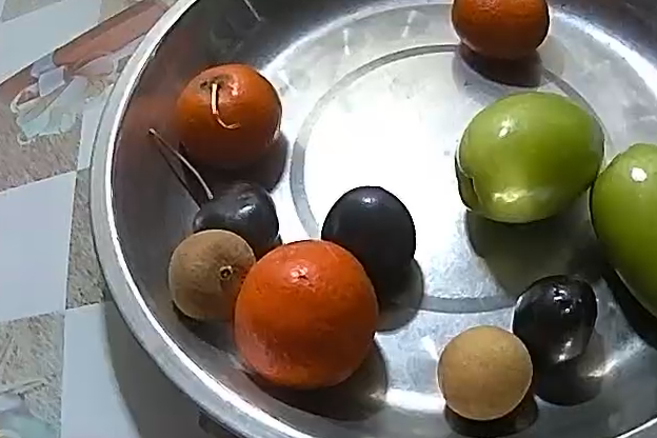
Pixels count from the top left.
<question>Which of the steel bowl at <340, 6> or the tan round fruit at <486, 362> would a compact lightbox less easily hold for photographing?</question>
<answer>the steel bowl</answer>
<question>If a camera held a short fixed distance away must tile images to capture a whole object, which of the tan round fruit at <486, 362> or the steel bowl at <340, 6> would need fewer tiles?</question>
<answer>the tan round fruit</answer>
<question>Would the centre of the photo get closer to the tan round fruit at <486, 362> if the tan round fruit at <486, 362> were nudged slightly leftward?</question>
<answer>yes</answer>
